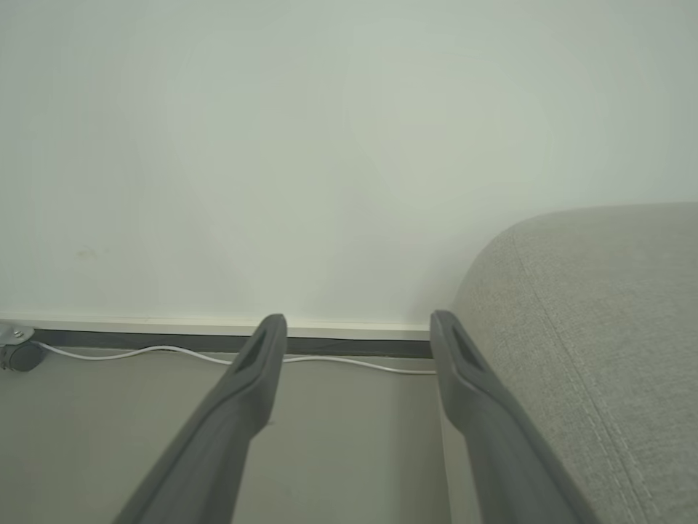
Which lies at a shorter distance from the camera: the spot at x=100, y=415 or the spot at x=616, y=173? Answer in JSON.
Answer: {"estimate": "spot at x=616, y=173"}
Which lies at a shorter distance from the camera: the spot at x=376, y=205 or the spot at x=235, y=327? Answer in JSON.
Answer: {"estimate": "spot at x=376, y=205"}
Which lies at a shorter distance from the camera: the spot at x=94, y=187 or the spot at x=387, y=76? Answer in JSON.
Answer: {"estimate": "spot at x=387, y=76"}
